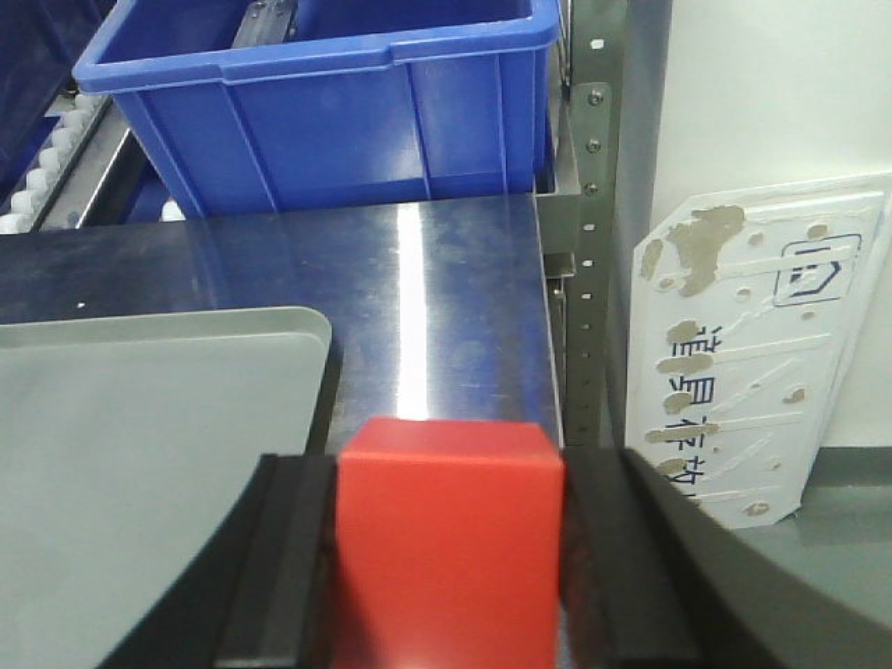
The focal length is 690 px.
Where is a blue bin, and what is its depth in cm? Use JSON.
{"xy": [395, 101], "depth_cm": 50.9}
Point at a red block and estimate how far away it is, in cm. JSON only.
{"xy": [448, 526], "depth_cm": 9.9}
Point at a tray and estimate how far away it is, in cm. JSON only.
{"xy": [137, 418], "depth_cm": 42.5}
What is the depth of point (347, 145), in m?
0.540
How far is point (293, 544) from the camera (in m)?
0.091
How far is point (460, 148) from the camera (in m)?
0.544
